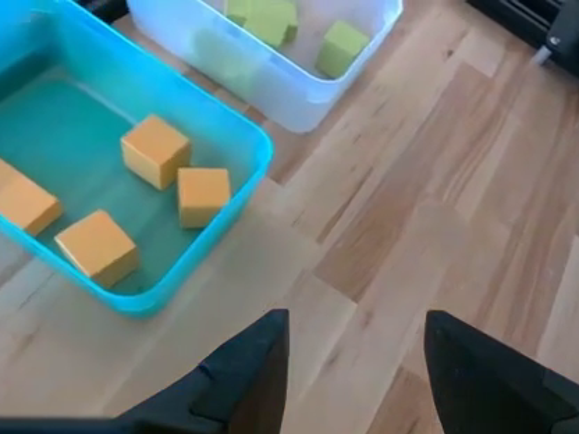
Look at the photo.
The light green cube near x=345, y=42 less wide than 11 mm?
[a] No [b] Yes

[a]

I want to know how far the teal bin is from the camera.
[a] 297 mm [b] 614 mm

[a]

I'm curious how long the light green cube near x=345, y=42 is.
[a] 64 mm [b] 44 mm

[b]

